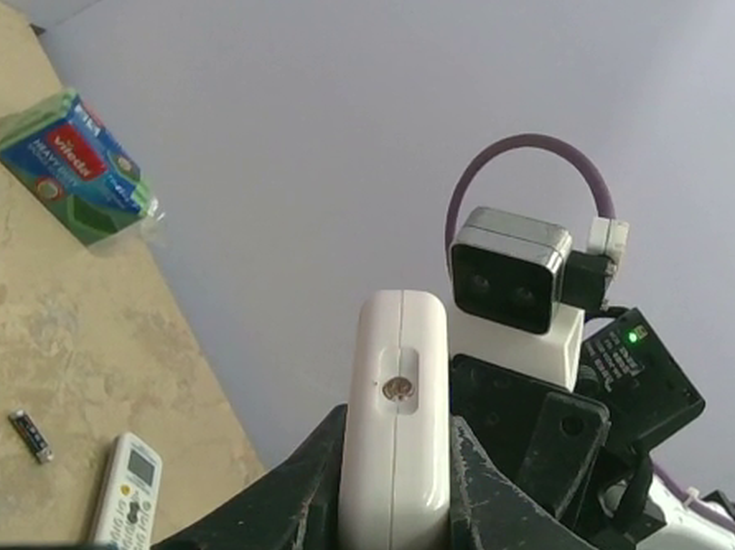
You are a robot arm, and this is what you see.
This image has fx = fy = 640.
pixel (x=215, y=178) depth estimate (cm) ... 83.0
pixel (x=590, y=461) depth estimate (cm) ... 21.8
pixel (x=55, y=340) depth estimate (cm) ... 56.2
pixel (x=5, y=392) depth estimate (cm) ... 48.4
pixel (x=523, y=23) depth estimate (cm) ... 76.4
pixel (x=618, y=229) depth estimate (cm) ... 24.3
